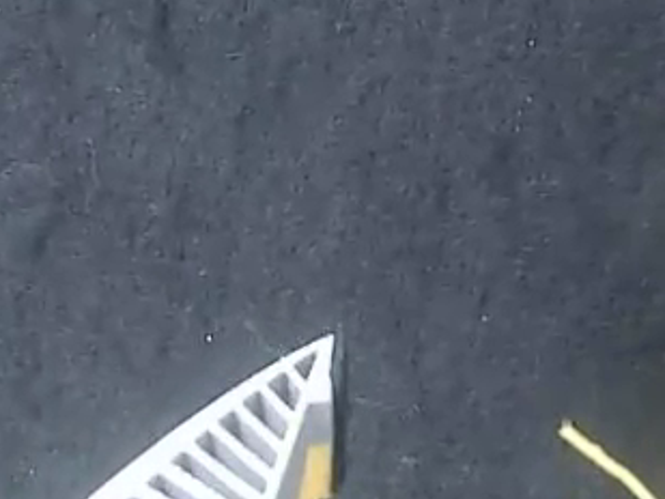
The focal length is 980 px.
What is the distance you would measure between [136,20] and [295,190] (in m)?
0.054

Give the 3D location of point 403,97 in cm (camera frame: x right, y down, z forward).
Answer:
(1.5, -3.2, 20.5)

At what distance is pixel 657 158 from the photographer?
0.624 ft

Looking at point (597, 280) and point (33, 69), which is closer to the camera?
point (597, 280)

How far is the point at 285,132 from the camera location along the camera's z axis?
210mm

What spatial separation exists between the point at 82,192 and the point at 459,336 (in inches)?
3.46

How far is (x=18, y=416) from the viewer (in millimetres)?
215

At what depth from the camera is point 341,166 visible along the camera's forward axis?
206 millimetres

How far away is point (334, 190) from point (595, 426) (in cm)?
7.1

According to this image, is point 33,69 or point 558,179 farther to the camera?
point 33,69

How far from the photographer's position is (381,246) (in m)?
0.201

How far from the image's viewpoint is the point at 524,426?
18.9 centimetres

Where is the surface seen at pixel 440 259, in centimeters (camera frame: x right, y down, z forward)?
(2.2, 0.2, 19.8)

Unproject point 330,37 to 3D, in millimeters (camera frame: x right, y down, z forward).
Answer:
(0, -46, 211)

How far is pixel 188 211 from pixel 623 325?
3.69 inches

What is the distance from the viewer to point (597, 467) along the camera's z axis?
18.4cm

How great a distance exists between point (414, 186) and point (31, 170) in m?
0.085

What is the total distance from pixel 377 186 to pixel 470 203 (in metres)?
0.020

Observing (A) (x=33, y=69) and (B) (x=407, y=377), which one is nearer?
(B) (x=407, y=377)

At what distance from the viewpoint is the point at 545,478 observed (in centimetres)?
18.6

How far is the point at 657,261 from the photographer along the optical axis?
0.187 meters
